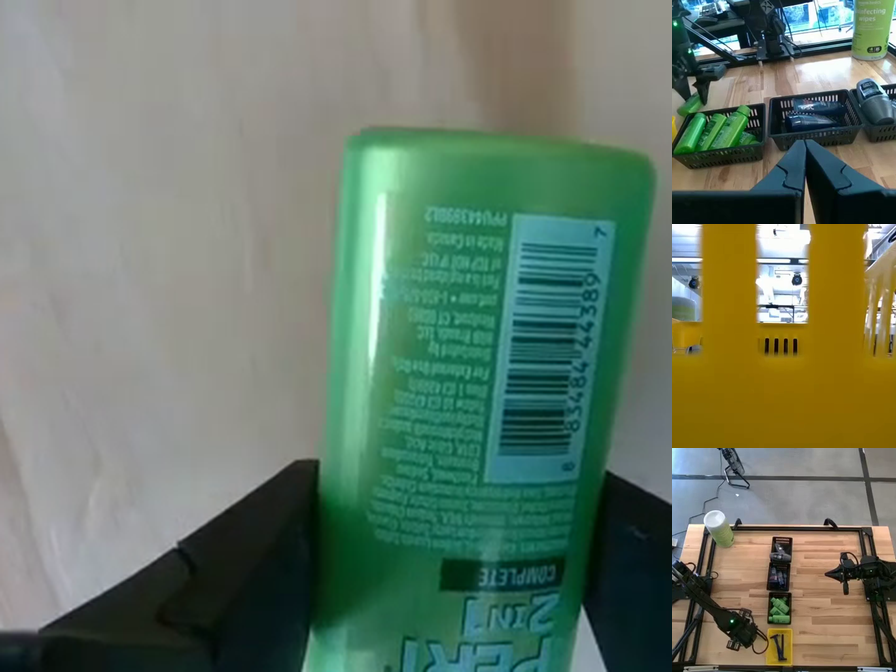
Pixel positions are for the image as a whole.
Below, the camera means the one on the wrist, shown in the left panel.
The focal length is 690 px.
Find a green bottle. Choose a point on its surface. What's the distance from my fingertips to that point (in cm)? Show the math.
Where the fingertips would meet: at (446, 508), depth ≈ 11.0 cm
Green bottle: at (482, 425), depth ≈ 7.8 cm
Forward = object depth - fingertip depth = 7.8 - 11.0 = -3.2 cm
Right of the fingertips ≈ 0.1 cm
Down from the fingertips ≈ -1.5 cm
Total distance = √(forward² + right² + down²) = √((-3.2)² + 0.1² + (-1.5)²) = 3.5 cm
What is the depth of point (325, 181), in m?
0.106
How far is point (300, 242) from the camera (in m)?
0.109
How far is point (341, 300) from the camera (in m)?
0.081
